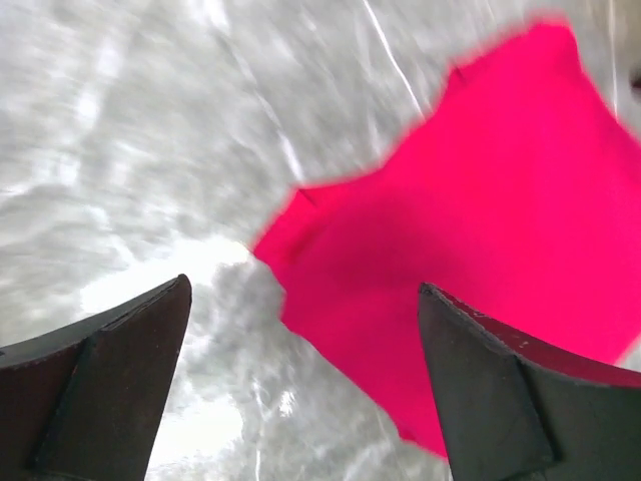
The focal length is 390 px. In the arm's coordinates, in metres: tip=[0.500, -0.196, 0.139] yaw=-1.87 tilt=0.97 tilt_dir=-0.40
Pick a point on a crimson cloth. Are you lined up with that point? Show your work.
Crimson cloth: at (506, 200)
Where the gripper would land if it went straight down: (287, 283)
Gap right in the picture ≈ 0.153 m
Gap up in the picture ≈ 0.059 m
Picture right, in the arm's axes = (cos(yaw), sin(yaw)) = (cos(-1.87), sin(-1.87)) = (-0.295, -0.956)
Picture up, in the arm's axes = (-sin(yaw), cos(yaw)) = (0.956, -0.295)
Move = gap right · picture right + gap up · picture up = 0.153 · (-0.295, -0.956) + 0.059 · (0.956, -0.295) = (0.011, -0.164) m
New position = tip + move = (0.500, -0.196) + (0.011, -0.164) = (0.511, -0.360) m
Distance to move = √(0.011² + (-0.164)²) = 0.164 m
Lined up (within 0.02 m)? 0.164 ≥ 0.02, so no
